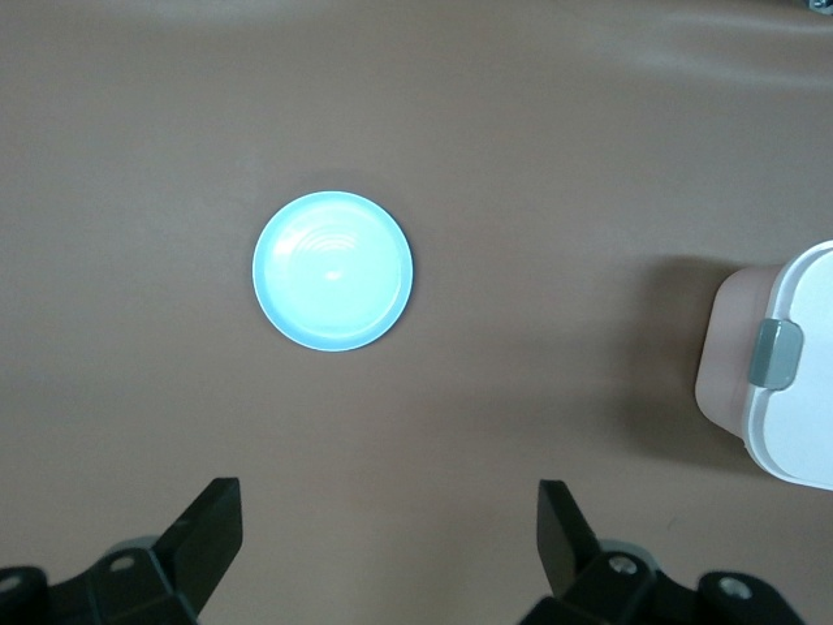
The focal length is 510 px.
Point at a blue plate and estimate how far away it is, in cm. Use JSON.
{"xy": [333, 263], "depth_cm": 59.5}
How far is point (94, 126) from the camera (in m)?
0.58
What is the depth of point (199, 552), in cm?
12.4
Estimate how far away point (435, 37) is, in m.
0.59
